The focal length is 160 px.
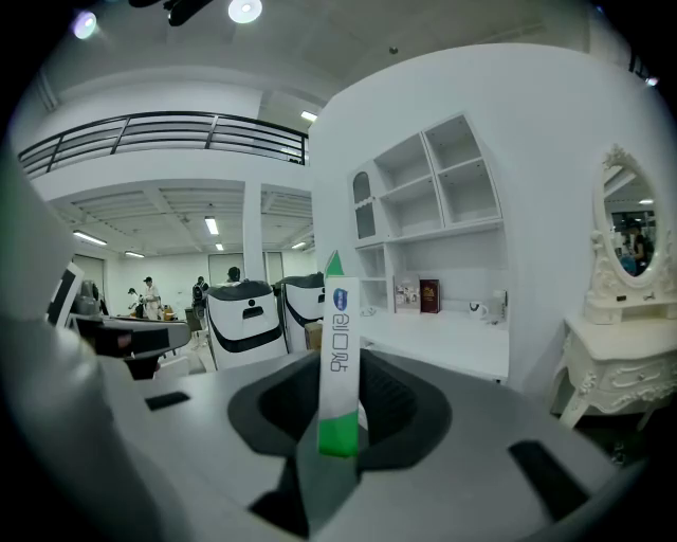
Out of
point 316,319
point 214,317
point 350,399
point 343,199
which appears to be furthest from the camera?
point 343,199

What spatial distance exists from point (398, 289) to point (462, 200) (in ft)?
2.41

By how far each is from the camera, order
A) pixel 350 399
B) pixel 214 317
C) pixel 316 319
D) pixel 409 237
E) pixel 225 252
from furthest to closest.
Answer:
1. pixel 225 252
2. pixel 316 319
3. pixel 214 317
4. pixel 409 237
5. pixel 350 399

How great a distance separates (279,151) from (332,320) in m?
3.35

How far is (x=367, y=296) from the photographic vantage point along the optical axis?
1.34 m

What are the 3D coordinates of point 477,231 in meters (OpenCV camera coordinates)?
(0.801, -0.221, 0.751)

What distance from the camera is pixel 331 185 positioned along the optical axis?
2.02 m

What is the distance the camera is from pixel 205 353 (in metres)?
2.58

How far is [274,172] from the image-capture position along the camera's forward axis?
2.14 meters

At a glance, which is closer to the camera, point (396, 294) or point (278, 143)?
point (396, 294)

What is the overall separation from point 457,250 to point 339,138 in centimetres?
202.1

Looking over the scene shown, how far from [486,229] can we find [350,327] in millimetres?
1033

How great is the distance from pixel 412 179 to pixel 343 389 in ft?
4.56

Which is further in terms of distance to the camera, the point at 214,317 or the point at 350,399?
the point at 214,317

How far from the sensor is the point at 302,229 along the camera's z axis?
4.36 metres

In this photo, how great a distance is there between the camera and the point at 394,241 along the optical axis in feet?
3.55

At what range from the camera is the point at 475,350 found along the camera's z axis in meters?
0.46

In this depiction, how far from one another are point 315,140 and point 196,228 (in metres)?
3.88

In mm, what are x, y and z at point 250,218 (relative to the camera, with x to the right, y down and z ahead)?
(-1226, -689, 1955)

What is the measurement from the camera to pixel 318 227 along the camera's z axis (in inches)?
94.77

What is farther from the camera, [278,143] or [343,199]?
[278,143]

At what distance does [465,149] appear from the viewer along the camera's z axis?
73.0 cm

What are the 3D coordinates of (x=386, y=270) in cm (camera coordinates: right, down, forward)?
(32.6, 0.9, 110.1)
